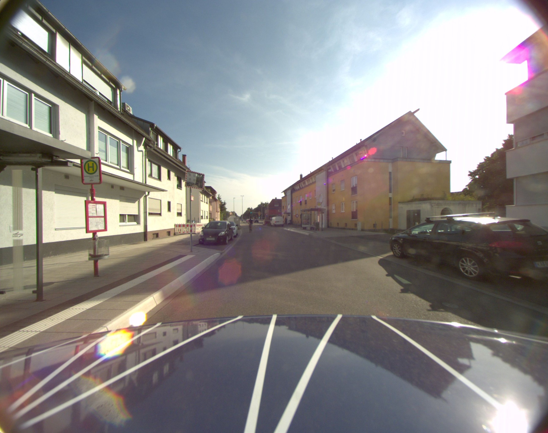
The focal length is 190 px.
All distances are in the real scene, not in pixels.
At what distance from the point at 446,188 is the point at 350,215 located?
1056cm

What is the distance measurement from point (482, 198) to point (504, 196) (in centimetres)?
163

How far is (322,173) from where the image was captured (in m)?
29.1

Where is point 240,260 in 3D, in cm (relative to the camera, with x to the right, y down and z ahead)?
(-144, 172, 798)

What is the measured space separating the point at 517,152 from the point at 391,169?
39.5ft

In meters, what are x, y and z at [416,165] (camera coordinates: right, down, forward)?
(15.11, -5.64, 20.52)

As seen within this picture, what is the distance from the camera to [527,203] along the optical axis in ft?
29.0

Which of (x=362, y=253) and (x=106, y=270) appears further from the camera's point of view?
(x=362, y=253)

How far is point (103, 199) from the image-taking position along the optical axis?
357 inches

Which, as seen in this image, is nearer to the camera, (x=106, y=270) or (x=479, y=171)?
(x=106, y=270)

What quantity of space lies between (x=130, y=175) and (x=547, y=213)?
777 inches

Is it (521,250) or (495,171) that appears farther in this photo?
(495,171)

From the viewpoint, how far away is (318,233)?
62.1ft

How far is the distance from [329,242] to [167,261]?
9.66 meters

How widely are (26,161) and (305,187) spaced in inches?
1434

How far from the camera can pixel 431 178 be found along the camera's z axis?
2095 cm

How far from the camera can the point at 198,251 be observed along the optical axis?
9432 mm

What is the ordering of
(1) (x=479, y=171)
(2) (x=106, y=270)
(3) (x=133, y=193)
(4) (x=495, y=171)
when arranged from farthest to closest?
(1) (x=479, y=171)
(4) (x=495, y=171)
(3) (x=133, y=193)
(2) (x=106, y=270)

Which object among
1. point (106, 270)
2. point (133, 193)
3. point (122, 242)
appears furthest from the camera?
point (133, 193)

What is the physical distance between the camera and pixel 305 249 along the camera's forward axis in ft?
33.1

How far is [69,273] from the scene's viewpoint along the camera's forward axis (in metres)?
5.36

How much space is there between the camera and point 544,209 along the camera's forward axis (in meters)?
8.13

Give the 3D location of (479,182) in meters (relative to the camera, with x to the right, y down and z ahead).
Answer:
(24.42, -4.25, 22.95)
